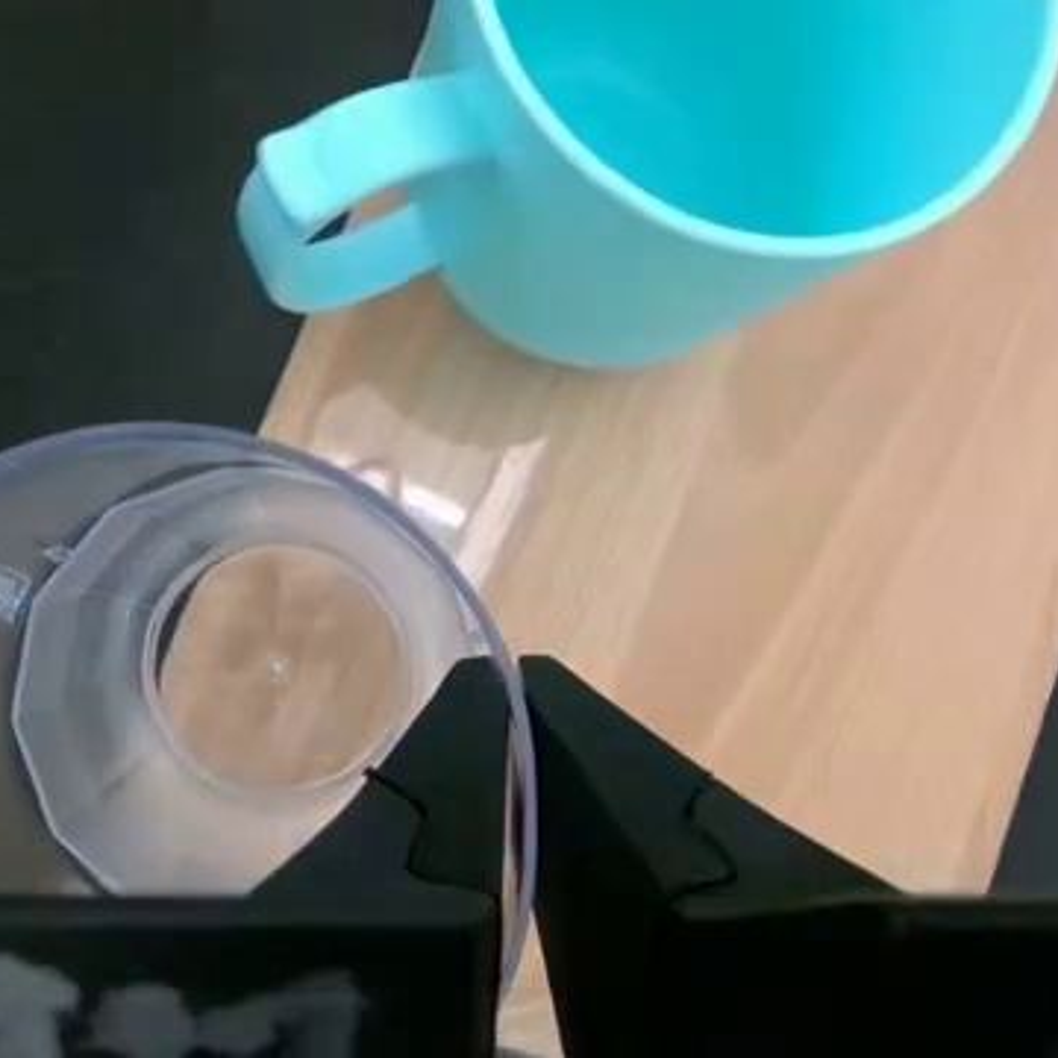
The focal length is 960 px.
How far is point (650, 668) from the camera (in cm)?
21.5
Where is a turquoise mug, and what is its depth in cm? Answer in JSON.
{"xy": [653, 157], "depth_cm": 22.0}
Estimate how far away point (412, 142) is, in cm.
13.3
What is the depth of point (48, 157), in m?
0.25
